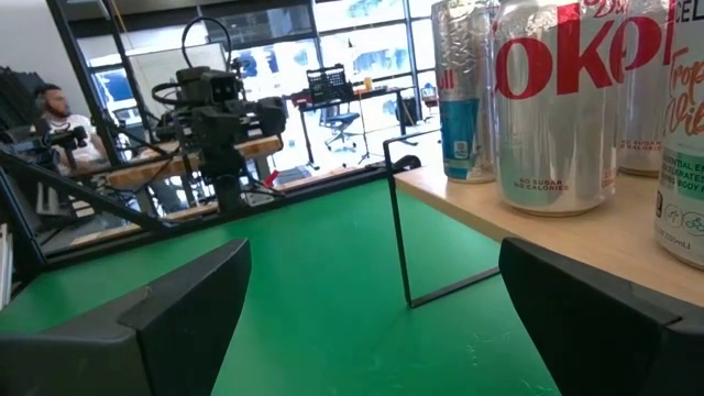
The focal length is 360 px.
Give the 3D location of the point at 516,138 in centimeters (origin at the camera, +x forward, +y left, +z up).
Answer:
(19.0, -8.8, 3.2)

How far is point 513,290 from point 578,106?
0.118m

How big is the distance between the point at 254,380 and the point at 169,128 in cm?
38.4

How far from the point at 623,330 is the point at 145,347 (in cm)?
8.5

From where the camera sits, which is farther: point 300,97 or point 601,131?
point 300,97

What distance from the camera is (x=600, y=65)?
0.165 m

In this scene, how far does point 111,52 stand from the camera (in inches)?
112.77

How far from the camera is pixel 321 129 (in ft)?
10.284

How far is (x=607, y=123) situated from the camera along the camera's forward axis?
0.575 feet

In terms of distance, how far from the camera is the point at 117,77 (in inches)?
101.46

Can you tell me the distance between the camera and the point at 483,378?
0.892 ft

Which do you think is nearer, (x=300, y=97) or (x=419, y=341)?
(x=419, y=341)

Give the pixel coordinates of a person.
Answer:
(50, 110)

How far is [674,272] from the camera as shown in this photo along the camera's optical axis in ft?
0.455

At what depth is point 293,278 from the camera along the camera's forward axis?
0.447 metres

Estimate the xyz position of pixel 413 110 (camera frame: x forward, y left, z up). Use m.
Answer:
(3.341, -0.579, 0.813)

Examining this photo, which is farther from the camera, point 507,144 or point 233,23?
point 233,23

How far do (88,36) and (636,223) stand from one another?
12.049 feet
